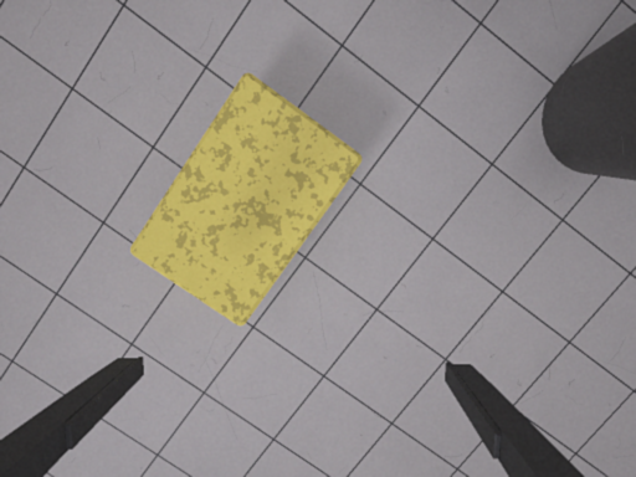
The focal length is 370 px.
Input: Guess how far the point at (18, 411) is from the lens. [cm] Number only.
Output: 20.8
Input: What's the z-distance of the point at (364, 416) from the camera (cm)? Number only.
Output: 20.8
Input: How far into the scene is the sponge located at (245, 200), counting from the camera (cm)? Number only.
Output: 16.3
Input: Please tell me the depth of the point at (370, 90) as seen from the camera. [cm] Number only.
Output: 18.3
Input: For the log: distance between the sponge located at (245, 200) and the point at (563, 409) (cm)? Number only.
Output: 20.5
Input: the depth at the point at (147, 369) (cm)? Number only.
Output: 20.4
Input: What's the depth to the point at (563, 409) (cm)? Number only.
Output: 20.7
